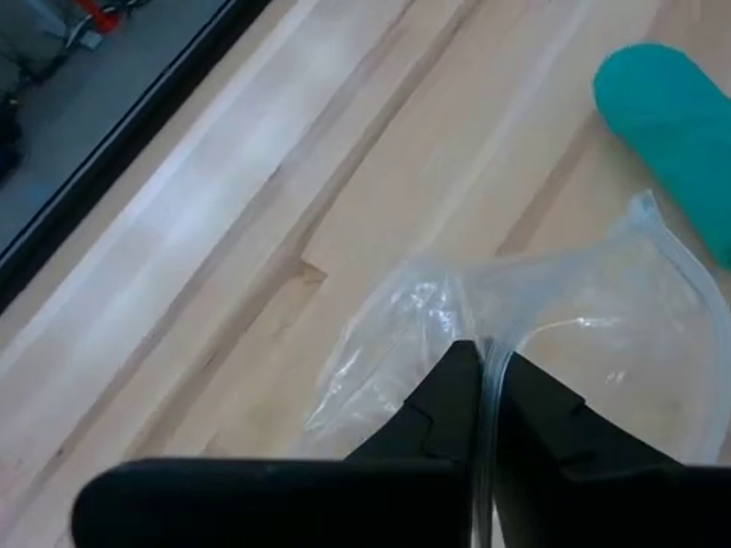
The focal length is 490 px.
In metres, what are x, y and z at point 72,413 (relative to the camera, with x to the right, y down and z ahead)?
(-0.172, 0.082, 0.306)

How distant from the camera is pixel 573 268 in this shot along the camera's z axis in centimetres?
21.5

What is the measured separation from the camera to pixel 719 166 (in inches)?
7.01

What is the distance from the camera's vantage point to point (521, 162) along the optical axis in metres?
0.256

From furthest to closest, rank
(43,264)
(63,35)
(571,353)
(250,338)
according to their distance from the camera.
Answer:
(63,35) > (43,264) > (250,338) > (571,353)

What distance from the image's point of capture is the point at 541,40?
291mm

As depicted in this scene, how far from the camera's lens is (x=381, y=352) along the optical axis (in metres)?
0.239

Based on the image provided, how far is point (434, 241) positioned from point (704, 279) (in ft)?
0.408

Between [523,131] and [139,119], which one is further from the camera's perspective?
[139,119]

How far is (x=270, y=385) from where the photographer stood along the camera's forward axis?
25.7 centimetres

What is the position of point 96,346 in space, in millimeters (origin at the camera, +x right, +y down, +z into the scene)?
(-167, 45, 324)

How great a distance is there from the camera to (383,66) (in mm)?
341

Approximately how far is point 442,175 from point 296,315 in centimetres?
11.2

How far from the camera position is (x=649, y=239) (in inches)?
8.17

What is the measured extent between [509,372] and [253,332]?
21.2cm

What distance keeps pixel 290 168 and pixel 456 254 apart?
139 mm

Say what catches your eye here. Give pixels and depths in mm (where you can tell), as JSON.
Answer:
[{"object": "bandage", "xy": [718, 152], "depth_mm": 180}, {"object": "clear plastic bag", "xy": [565, 343]}]

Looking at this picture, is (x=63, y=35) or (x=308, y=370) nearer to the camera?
(x=308, y=370)
